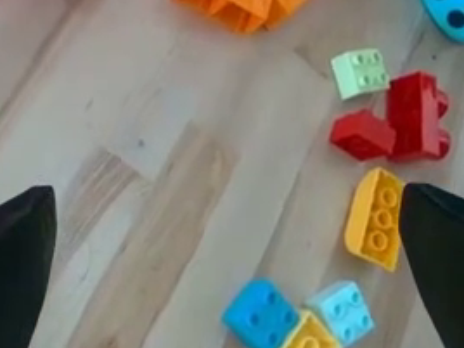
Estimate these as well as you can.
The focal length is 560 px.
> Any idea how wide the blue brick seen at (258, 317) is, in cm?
About 3.7 cm.
